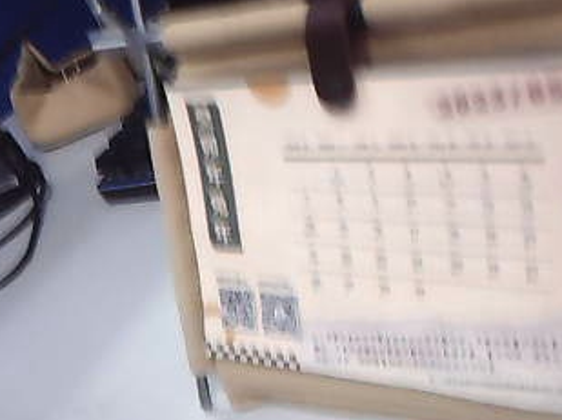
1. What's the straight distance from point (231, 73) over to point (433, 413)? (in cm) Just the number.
14.7
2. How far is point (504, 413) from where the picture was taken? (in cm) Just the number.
28.9
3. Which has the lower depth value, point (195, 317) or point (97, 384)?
point (195, 317)
